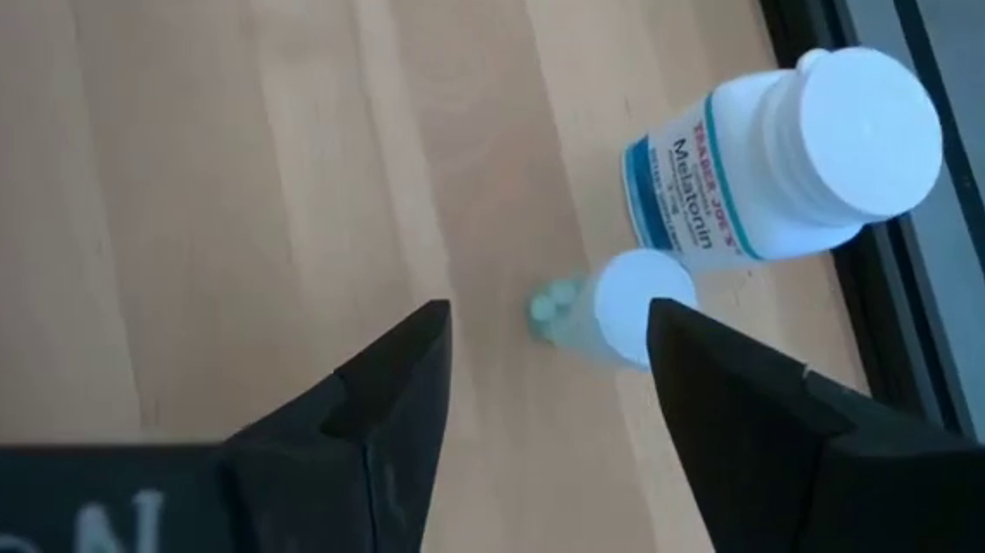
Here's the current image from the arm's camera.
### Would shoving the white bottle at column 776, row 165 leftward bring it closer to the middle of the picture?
yes

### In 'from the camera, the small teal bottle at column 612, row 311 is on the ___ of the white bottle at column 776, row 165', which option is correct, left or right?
left

